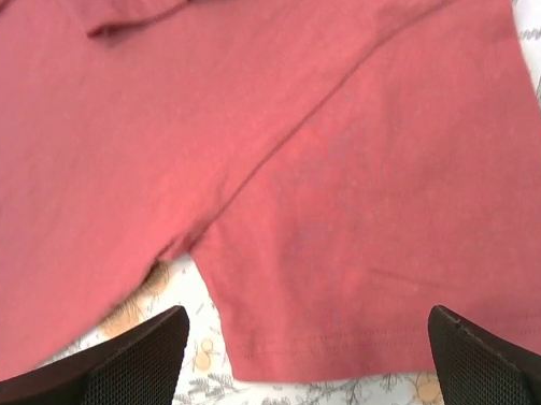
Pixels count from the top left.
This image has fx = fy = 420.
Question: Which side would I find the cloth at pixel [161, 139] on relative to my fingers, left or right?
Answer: left

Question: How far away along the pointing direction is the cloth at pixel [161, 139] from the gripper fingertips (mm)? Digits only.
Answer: 155

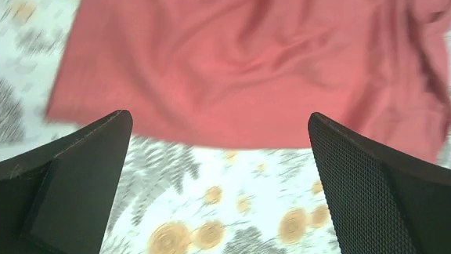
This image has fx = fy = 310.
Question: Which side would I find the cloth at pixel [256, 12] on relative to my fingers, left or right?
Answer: right

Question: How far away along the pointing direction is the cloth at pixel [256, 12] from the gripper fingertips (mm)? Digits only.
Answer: 164

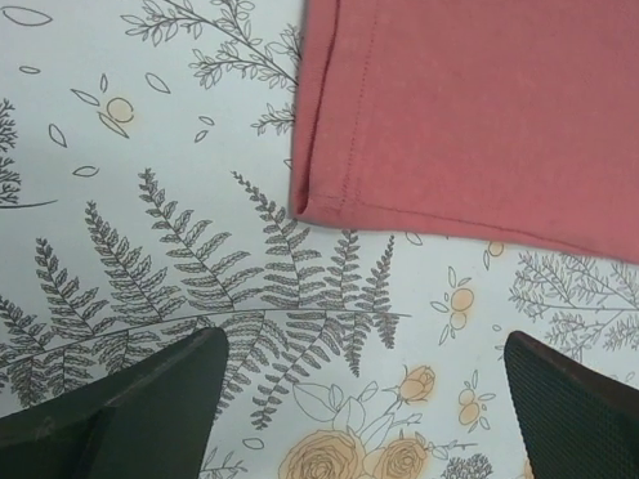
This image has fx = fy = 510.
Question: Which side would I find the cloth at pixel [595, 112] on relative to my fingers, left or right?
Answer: right

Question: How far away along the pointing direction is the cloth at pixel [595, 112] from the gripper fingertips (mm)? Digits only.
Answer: 141

